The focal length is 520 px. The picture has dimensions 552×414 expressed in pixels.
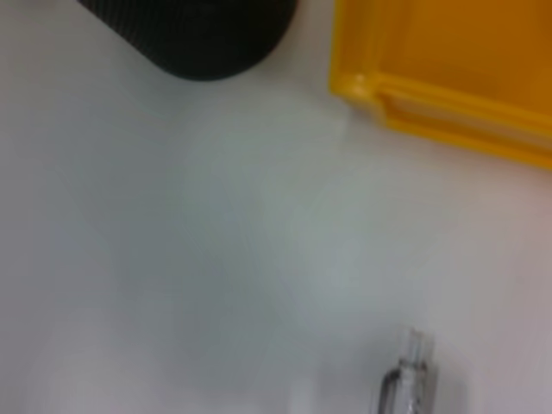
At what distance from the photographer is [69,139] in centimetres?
23.9

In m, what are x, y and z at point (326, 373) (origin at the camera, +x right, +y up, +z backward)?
(0.018, -0.068, -0.215)

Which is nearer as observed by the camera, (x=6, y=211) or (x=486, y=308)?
(x=486, y=308)

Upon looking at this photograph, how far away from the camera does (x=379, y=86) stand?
0.487 feet

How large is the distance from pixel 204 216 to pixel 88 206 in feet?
0.18

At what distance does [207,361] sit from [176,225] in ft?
0.20

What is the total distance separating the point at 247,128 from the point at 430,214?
0.09 meters

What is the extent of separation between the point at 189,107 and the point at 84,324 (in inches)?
4.22

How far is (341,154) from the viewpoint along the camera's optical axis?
0.718ft

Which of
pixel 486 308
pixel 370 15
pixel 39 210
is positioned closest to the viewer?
pixel 370 15

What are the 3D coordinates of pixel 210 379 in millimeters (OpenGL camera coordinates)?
(-30, -73, -223)

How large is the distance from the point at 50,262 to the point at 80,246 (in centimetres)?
1.6

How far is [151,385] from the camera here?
227 mm

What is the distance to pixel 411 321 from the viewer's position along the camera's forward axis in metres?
0.21

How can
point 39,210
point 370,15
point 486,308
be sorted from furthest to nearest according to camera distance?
1. point 39,210
2. point 486,308
3. point 370,15

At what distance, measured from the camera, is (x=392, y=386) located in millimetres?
209

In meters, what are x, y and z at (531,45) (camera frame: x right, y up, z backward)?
(0.098, 0.064, -0.206)

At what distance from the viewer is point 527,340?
204 millimetres

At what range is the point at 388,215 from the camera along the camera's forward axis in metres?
0.21

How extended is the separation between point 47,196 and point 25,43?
72mm

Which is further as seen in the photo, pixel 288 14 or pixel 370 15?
pixel 288 14

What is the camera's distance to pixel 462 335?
0.21 metres
